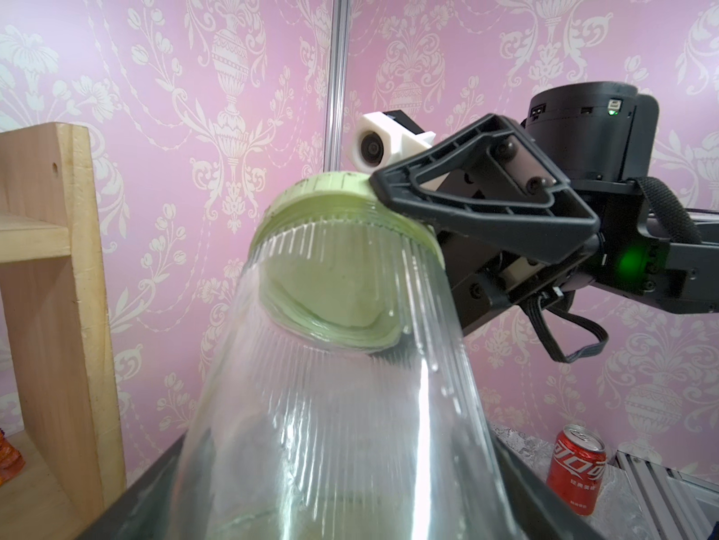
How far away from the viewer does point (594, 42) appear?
1.918 feet

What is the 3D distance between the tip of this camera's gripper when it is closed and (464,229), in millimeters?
75

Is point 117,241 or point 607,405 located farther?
point 607,405

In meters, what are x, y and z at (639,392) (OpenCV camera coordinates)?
(0.551, 0.227, 0.647)

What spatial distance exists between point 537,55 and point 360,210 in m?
0.740

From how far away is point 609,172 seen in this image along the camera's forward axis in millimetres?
179

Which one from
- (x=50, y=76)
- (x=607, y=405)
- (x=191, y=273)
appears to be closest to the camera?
(x=50, y=76)

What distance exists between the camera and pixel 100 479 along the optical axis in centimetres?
18.4

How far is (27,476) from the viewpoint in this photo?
242 mm

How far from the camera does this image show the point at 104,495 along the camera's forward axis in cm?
18.7

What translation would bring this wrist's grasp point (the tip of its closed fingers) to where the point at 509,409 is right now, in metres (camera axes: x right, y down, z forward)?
(0.362, 0.262, 0.661)

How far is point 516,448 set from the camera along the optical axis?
2.144ft

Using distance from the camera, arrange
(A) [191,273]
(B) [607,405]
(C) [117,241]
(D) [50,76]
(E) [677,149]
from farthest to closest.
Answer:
(B) [607,405] → (E) [677,149] → (A) [191,273] → (C) [117,241] → (D) [50,76]

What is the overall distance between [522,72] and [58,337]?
0.811m

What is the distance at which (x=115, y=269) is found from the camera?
1.349 feet

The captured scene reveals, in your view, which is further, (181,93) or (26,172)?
(181,93)

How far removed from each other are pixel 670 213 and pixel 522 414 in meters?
0.691

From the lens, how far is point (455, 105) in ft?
2.295

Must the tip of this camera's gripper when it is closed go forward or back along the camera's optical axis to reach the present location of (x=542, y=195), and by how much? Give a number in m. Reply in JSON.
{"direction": "forward", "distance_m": 0.020}

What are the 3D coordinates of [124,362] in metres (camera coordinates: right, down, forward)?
(-0.365, 0.134, 0.442)

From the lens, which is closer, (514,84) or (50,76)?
(50,76)

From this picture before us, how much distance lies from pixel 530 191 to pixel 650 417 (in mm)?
790

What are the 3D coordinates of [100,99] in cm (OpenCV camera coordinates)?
(-33.8, -20.8, 36.5)

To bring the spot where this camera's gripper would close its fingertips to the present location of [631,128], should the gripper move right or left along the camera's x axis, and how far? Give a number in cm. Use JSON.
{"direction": "right", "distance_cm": 15.4}

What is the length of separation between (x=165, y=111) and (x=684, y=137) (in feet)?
2.817

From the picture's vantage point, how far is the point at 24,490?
0.756ft

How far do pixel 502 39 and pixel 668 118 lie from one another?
0.323 m
